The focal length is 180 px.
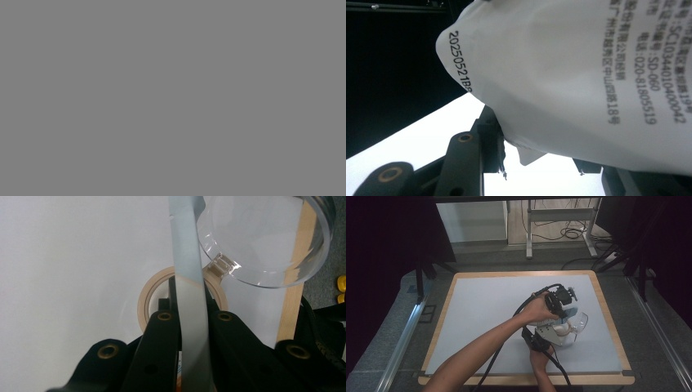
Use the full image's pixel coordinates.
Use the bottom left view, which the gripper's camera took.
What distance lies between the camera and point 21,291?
0.244 m

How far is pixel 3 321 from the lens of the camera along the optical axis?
23.8 cm

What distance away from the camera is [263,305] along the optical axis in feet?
0.836

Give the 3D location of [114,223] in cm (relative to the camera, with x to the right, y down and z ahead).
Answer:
(-8.6, -10.4, 25.9)

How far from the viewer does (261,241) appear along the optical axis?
266mm

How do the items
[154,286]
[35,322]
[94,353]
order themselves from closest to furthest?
1. [94,353]
2. [154,286]
3. [35,322]

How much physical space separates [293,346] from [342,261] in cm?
132.8

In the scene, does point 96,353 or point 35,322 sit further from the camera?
point 35,322

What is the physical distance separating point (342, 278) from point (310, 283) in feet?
0.564

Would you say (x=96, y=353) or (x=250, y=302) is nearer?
(x=96, y=353)

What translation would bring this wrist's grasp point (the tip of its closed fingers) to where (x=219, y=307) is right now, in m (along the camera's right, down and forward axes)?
(0.031, 0.010, 0.044)

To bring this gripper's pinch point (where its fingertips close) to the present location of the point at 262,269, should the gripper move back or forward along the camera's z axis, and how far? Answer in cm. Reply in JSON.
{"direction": "forward", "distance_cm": 2.1}

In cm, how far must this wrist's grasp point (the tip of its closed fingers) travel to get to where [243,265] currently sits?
6.0

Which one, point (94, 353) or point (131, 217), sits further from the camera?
point (131, 217)

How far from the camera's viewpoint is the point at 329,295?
3.203ft

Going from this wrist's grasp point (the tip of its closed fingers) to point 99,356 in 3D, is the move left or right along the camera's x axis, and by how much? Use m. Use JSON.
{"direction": "left", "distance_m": 0.035}

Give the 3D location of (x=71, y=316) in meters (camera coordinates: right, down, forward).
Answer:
(-0.139, 0.031, 0.242)

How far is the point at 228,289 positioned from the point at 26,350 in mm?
287

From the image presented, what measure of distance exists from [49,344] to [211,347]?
24.7 cm

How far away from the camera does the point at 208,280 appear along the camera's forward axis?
0.158m

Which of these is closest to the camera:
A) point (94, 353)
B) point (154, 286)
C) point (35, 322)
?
point (94, 353)

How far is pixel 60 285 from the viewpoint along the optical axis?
9.69 inches

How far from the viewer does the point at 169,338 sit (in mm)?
66

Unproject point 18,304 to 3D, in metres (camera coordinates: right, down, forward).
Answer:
(-0.212, 0.015, 0.241)

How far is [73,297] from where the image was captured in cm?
24.5

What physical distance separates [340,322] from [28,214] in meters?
0.664
